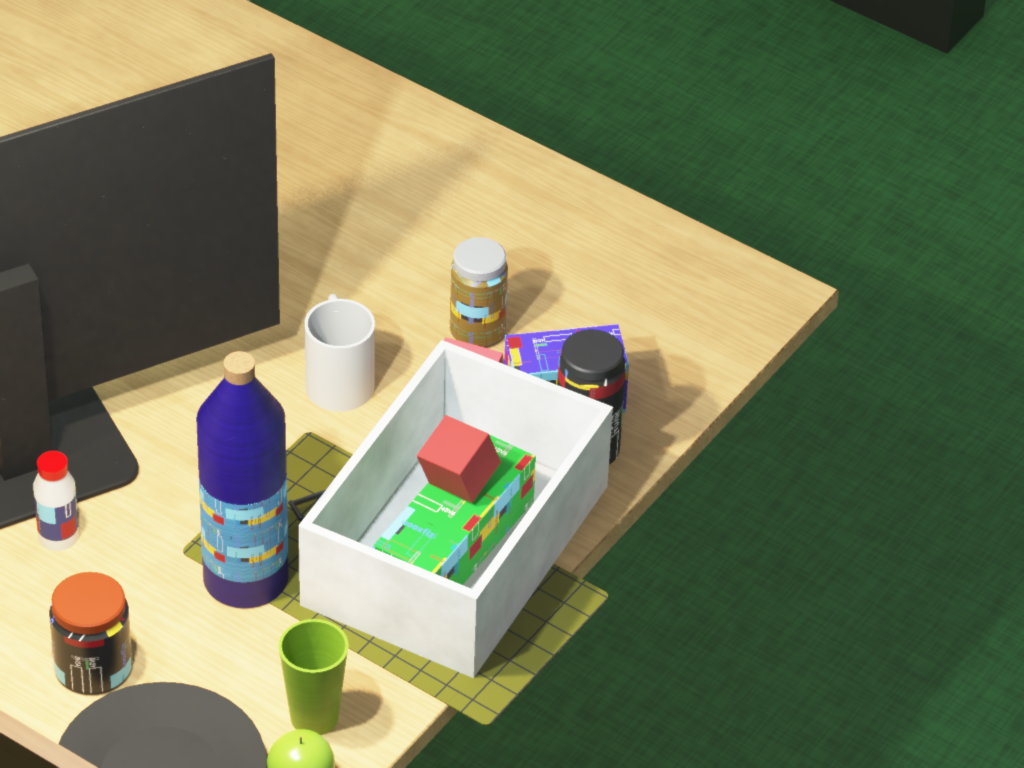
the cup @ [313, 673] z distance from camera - 3.81 meters
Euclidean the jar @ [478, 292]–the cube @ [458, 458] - 0.29 meters
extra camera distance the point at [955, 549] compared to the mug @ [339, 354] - 0.96 meters
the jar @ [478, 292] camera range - 4.21 meters
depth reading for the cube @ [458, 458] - 3.98 meters
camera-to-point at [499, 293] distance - 4.23 meters
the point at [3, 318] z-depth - 3.95 meters
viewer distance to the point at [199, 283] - 4.09 meters
